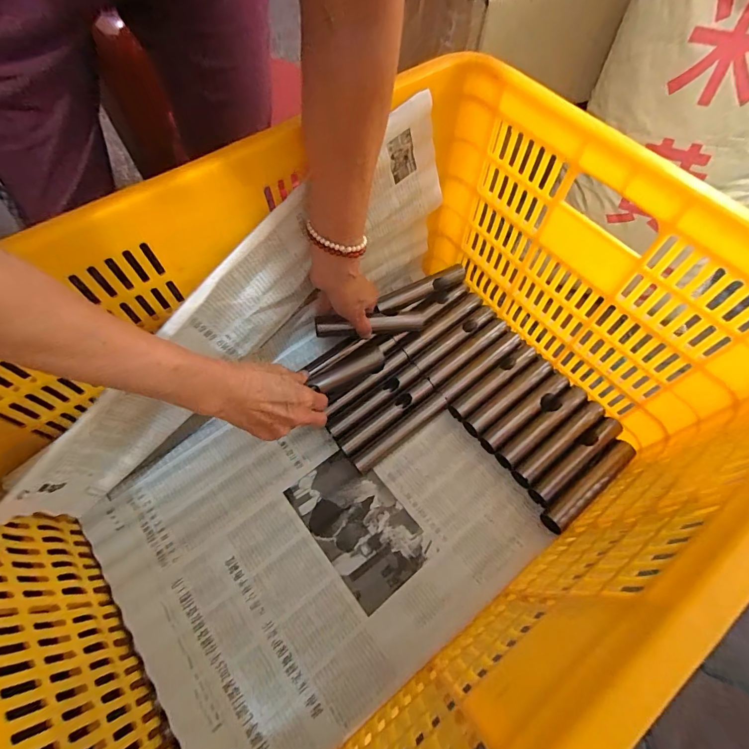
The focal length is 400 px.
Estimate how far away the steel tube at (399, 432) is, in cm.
49.2
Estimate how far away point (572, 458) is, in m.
0.455
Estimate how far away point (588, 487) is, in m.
0.441
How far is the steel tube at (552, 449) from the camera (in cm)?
48.1
